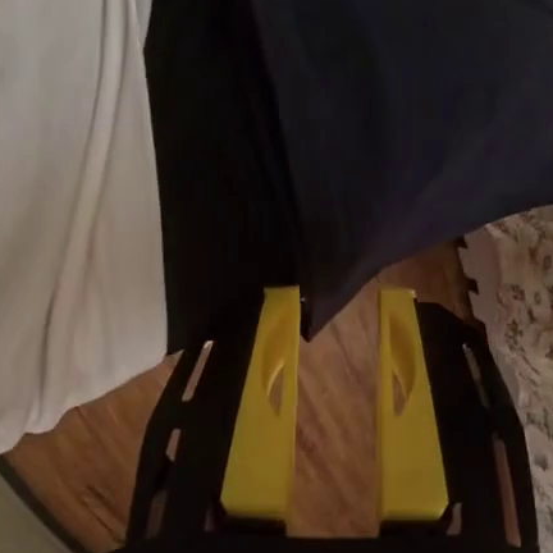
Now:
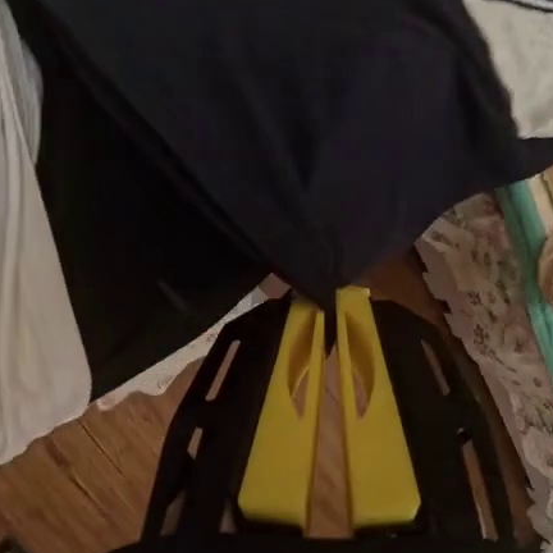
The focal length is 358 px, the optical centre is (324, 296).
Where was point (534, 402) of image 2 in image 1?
[544, 404]
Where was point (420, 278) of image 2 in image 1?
[455, 252]
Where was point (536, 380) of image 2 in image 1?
out of view
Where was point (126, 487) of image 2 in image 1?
[118, 409]
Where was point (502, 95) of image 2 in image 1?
out of view
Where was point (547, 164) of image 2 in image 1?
out of view
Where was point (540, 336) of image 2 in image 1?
out of view
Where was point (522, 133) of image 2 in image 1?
out of view
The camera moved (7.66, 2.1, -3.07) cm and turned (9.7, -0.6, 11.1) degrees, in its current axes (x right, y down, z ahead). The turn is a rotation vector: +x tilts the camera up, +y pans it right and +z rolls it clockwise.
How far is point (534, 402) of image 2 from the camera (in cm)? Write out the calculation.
In image 1: (544, 404)
Lens distortion: too large to triangulate
Estimated depth ≈ 56.4 cm
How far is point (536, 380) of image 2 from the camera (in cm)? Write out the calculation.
In image 1: out of view, so can't triangulate
Estimated depth ≈ 49.9 cm
